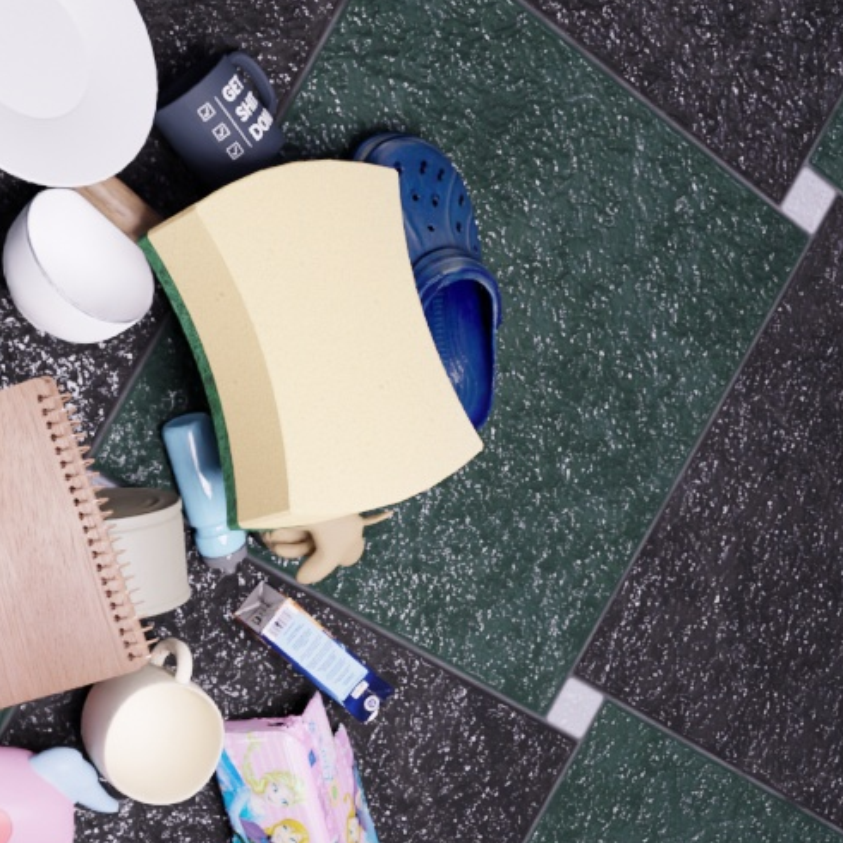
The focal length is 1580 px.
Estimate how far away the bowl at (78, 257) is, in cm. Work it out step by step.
Edge pixels: (15, 219), (133, 325)
Real span ≈ 11.4 cm
Span in pixels = √((133 - 15)² + (325 - 219)²) = 159 px
Depth = focal length × real span / span in pixels = 1580 × 11.4 / 159 = 113.3 cm
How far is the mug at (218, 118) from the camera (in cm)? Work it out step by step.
Edge pixels: (182, 160), (271, 84)
Real span ≈ 8.6 cm
Span in pixels = √((271 - 182)² + (160 - 84)²) = 117 px
Depth = focal length × real span / span in pixels = 1580 × 8.6 / 117 = 116.1 cm
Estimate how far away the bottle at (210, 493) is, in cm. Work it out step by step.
Edge pixels: (182, 414), (232, 572)
Real span ≈ 12.9 cm
Span in pixels = √((232 - 182)² + (572 - 414)²) = 166 px
Depth = focal length × real span / span in pixels = 1580 × 12.9 / 166 = 122.8 cm
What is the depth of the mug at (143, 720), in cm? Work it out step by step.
Edge pixels: (124, 675), (187, 800)
Real span ≈ 10.8 cm
Span in pixels = √((187 - 124)² + (800 - 675)²) = 140 px
Depth = focal length × real span / span in pixels = 1580 × 10.8 / 140 = 121.9 cm
